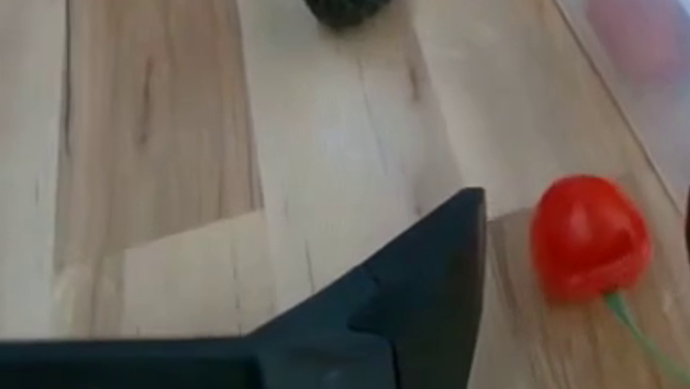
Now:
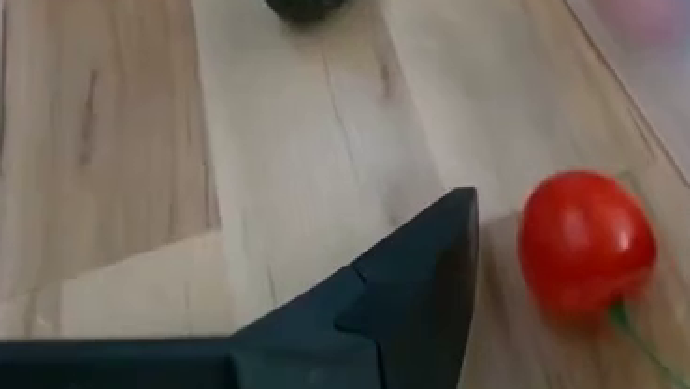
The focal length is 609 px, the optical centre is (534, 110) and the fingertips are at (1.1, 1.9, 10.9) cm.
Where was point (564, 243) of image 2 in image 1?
[569, 237]
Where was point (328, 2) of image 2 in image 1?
[365, 11]
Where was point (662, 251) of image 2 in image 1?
[655, 248]
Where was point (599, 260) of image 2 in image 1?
[599, 254]
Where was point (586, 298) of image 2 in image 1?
[587, 286]
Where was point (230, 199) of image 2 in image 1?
[273, 183]
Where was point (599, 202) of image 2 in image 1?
[600, 203]
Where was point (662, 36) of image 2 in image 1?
[660, 76]
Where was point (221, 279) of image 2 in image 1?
[265, 255]
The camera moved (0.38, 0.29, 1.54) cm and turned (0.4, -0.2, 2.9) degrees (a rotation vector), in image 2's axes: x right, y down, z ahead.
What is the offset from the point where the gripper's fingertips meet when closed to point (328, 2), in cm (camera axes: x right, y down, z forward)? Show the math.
Same point in image 1: (365, 11)
Lens distortion: small
Corrected for the turn = (365, 11) rotated by (-0.4, 0.2, -2.9) degrees = (363, 24)
Parallax in x = 363 - 328 = 35 px
Pixels from centre = 363 - 534 = -171 px
Depth = (focal length * move right - pixels from centre * move ahead) / parallax = (609 * 0.38 - (-171) * 1.54) / 35 = (231.42 - (-263.34)) / 35 = 494.76 / 35 = 14.1 cm
Right of the camera = (x - centre x) * depth / focal length = (328 - 534) * 14.1 / 609 = -4.8 cm
Down from the camera = (y - centre y) * depth / focal length = (2 - 110) * 14.1 / 609 = -2.5 cm
From the fingertips = (right, down, depth) - fingertips = (-4.8, -2.5, 14.1) - (1.1, 1.9, 10.9) = (-5.9, -4.4, 3.2) cm
Between the fingers? no
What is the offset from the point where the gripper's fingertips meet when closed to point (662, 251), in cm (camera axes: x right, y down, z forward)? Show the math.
Same point in image 1: (655, 248)
Lens distortion: small
Corrected for the turn = (655, 248) rotated by (-0.4, 0.2, -2.9) degrees = (664, 246)
Parallax in y = 246 - 251 = -5 px, too small to triangulate
Depth by eye ≈ 11.9 cm
Right of the camera = (x - centre x) * depth / focal length = (662 - 534) * 11.9 / 609 = 2.5 cm
Down from the camera = (y - centre y) * depth / focal length = (251 - 110) * 11.9 / 609 = 2.8 cm
From the fingertips = (right, down, depth) - fingertips = (2.5, 2.8, 11.9) - (1.1, 1.9, 10.9) = (1.4, 0.9, 1.0) cm
Between the fingers? maybe
